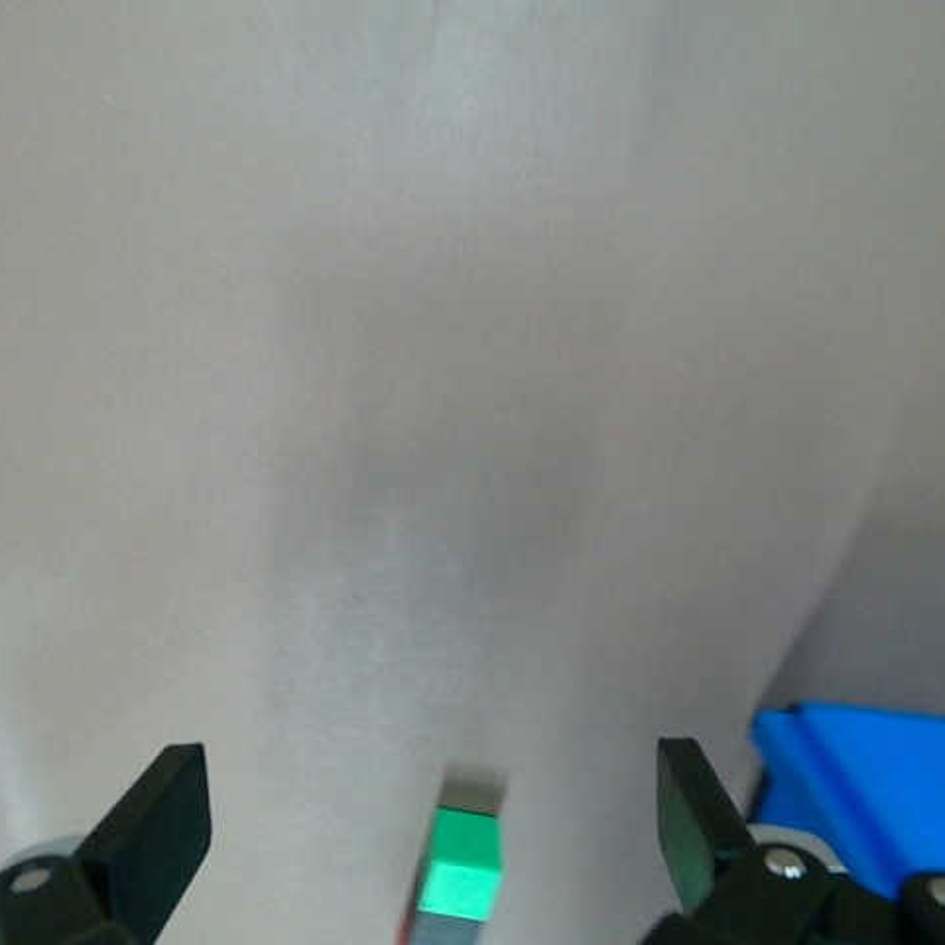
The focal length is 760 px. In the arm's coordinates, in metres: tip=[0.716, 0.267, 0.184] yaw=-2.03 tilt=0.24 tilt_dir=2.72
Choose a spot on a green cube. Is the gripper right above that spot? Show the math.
Green cube: pixel (463, 855)
Going straight down, the gripper lands at: (449, 463)
Offset right in the image ~ 0.002 m
Offset up in the image ~ -0.205 m
Image right, in the arm's axes = (cos(yaw), sin(yaw)) = (cos(-2.03), sin(-2.03)) = (-0.443, -0.896)
Image up, in the arm's axes = (-sin(yaw), cos(yaw)) = (0.896, -0.443)
Move = offset right * image right + offset up * image up = 0.002 * (-0.443, -0.896) + (-0.205) * (0.896, -0.443) = (-0.185, 0.089) m
Goal = tip + move = (0.716, 0.267) + (-0.185, 0.089) = (0.531, 0.356) m
Distance to move = sqrt((-0.185)**2 + 0.089**2) = 0.205 m
Lined up (within 0.02 m)? 0.205 >= 0.02, so no
